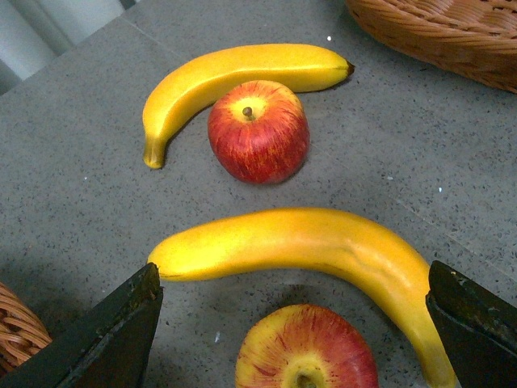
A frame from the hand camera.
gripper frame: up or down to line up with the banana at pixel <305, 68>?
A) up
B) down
A) up
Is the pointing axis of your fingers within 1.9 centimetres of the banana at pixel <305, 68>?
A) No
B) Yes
A) No
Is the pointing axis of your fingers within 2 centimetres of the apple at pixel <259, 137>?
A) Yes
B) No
A) Yes
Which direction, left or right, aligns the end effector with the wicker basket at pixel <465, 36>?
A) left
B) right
B) right
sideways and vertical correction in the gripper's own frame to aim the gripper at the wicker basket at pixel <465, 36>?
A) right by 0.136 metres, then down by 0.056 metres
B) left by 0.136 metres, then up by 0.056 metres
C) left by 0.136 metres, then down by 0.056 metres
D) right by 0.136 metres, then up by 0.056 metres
D) right by 0.136 metres, then up by 0.056 metres
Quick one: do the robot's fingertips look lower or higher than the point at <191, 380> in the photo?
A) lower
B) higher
B) higher
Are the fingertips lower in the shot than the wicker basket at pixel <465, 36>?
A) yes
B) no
A) yes
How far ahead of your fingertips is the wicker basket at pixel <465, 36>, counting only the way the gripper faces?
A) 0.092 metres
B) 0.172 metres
B) 0.172 metres
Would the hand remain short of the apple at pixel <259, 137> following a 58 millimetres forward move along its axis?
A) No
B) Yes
B) Yes
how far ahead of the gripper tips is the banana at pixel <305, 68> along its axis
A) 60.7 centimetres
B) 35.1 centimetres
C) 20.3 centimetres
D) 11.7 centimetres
C) 20.3 centimetres
